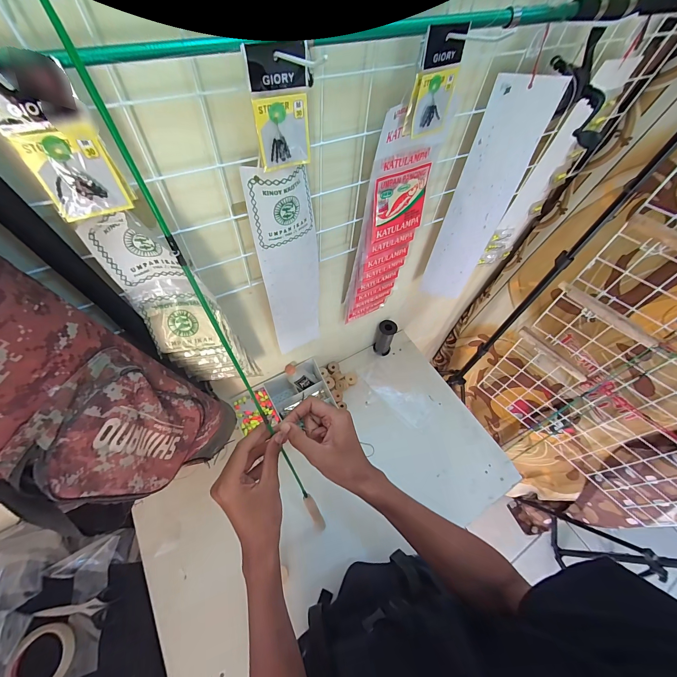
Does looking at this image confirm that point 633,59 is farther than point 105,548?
No

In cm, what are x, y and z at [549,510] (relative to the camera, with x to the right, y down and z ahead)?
(83.5, 68.3, 118.4)

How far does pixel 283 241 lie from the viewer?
391mm

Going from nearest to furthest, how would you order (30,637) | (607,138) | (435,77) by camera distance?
1. (435,77)
2. (30,637)
3. (607,138)

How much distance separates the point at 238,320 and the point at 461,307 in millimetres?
878

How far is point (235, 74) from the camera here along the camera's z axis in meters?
0.264

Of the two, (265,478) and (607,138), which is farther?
(607,138)

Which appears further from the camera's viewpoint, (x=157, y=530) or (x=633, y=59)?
(x=157, y=530)

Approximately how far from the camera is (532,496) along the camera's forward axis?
1247 millimetres

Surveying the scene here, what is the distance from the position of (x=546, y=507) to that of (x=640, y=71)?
1.351 m

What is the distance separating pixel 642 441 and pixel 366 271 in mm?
846

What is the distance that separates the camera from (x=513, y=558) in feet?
4.088

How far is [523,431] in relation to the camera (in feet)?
3.468

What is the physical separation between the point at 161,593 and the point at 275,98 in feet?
2.689

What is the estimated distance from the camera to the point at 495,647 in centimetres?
26.0

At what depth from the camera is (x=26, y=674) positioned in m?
0.496

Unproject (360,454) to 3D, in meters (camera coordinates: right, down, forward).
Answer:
(0.028, 0.144, 0.371)

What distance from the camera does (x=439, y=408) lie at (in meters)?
0.805

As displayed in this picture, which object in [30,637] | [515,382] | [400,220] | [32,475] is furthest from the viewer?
[515,382]

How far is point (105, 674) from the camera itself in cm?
51.1

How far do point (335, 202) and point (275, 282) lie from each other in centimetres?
14.4

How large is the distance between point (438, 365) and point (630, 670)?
126.7 cm

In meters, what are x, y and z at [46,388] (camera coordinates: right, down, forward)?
(-0.264, 0.045, 0.270)
